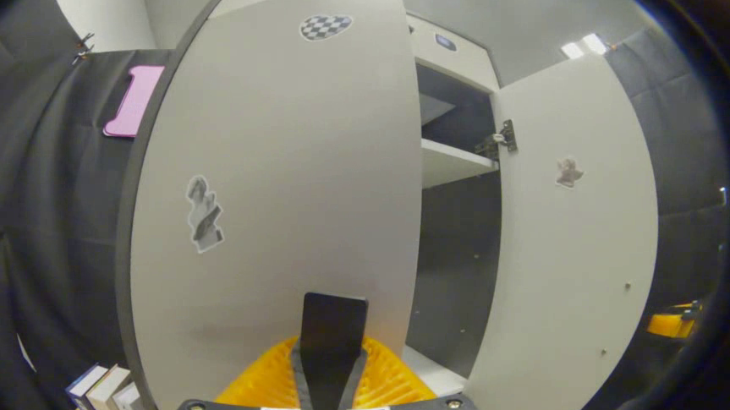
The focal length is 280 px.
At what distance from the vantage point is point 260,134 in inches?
7.77

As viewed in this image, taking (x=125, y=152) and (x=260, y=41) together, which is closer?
(x=260, y=41)

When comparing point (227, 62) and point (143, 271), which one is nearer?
point (143, 271)

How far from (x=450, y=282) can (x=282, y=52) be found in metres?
0.543

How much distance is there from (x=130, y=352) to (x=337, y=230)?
0.919 ft

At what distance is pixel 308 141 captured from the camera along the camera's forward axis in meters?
0.191

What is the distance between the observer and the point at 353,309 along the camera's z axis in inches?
5.06

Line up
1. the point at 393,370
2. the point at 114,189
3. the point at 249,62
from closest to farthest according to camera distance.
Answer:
the point at 393,370
the point at 249,62
the point at 114,189

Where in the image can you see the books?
(109, 407)

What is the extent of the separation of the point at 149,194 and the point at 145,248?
0.198 ft

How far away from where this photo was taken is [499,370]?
0.339 meters

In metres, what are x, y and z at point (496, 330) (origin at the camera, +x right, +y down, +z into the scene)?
(0.236, 0.238, 0.380)

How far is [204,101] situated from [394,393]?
0.956 ft

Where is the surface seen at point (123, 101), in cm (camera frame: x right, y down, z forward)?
(-76.1, -39.9, 54.8)

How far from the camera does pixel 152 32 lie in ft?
4.309

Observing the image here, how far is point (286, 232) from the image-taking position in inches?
7.20

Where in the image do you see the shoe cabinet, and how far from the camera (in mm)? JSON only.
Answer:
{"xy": [456, 162], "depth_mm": 440}

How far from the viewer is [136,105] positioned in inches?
22.62

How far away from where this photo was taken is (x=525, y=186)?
1.251 ft
